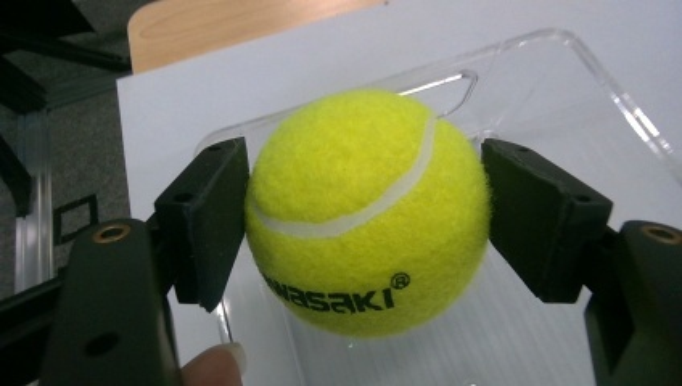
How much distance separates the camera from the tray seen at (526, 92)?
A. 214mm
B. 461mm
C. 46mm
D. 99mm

A.

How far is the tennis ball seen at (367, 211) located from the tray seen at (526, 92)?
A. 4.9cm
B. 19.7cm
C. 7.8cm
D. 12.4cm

B.

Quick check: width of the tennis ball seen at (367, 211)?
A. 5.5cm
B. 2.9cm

A.

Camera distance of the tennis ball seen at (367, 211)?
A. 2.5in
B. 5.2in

A.

